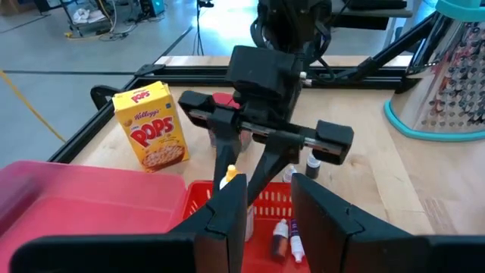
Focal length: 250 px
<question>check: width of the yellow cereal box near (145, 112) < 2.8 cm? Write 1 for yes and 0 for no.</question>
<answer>0</answer>
